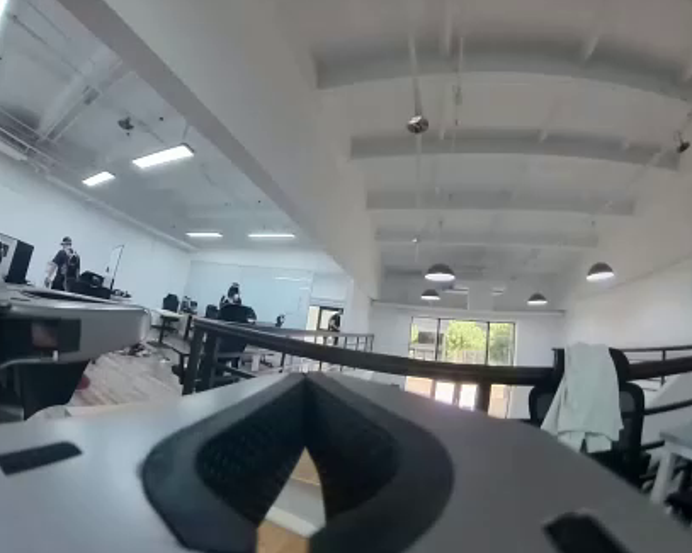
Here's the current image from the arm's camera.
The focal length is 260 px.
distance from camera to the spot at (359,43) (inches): 78
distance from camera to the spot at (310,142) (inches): 99
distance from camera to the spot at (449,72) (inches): 78
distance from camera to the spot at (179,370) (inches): 77
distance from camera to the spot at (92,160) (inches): 144
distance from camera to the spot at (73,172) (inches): 135
